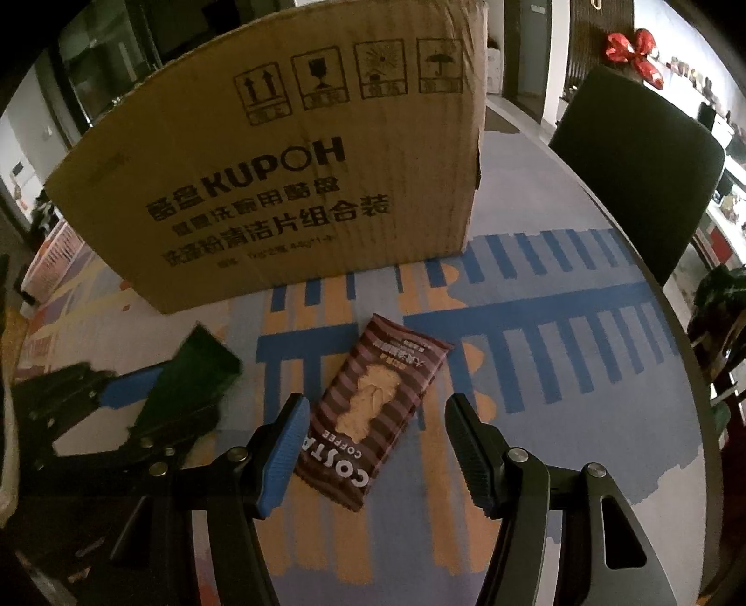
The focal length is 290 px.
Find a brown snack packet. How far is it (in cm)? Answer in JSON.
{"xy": [358, 419], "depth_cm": 12.5}
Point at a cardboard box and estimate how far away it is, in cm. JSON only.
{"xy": [312, 141], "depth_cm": 9.6}
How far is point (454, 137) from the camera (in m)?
0.099
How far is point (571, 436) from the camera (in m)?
0.112
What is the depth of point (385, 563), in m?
0.095
